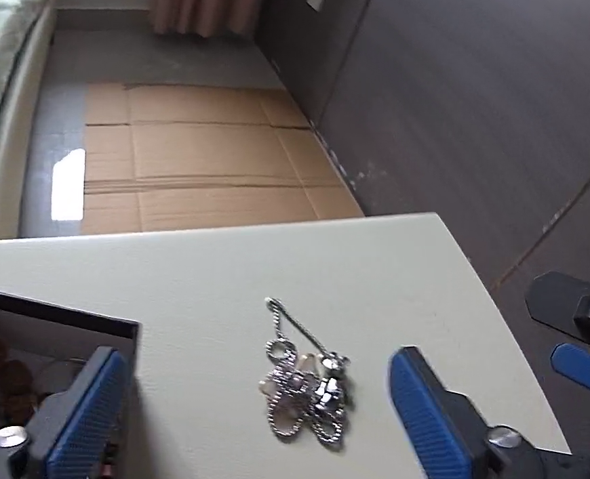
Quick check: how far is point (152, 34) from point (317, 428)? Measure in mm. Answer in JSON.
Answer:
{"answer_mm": 1633}
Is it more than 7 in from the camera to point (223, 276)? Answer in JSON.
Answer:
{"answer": true}
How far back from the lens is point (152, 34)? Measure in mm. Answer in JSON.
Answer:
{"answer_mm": 1445}
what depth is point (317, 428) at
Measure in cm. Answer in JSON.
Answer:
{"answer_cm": 22.4}
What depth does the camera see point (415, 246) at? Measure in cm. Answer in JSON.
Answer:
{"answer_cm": 35.5}
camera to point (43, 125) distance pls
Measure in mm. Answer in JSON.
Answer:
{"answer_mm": 944}
